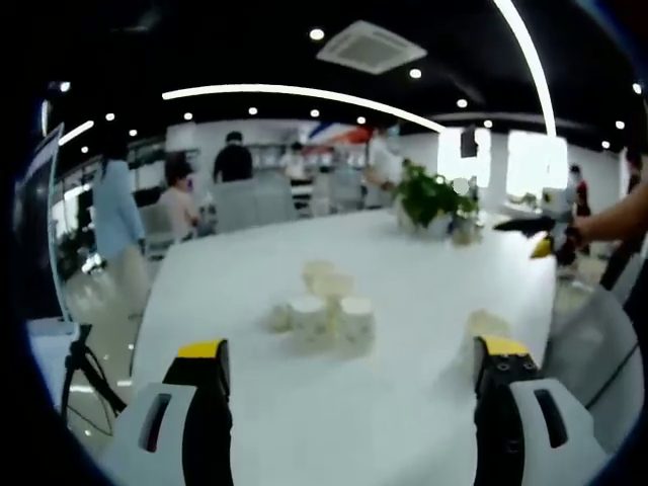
Prompt: Could you tell me how far apart the point at column 185, row 249 and the point at column 382, row 427 really are? Measure in cm.
Response: 95 cm

Prompt: Check which of the point at column 355, row 197 and the point at column 415, row 289 is farther from the camera.
Response: the point at column 355, row 197

Prompt: In this picture, how far from the camera is the point at column 228, row 127? Measure in cm.
Response: 377 cm

Prompt: Which is further into the scene, the point at column 185, row 249 or the point at column 295, row 154?
Response: the point at column 295, row 154

Prompt: farther from camera: the point at column 183, row 146 or the point at column 382, row 427?
Response: the point at column 183, row 146

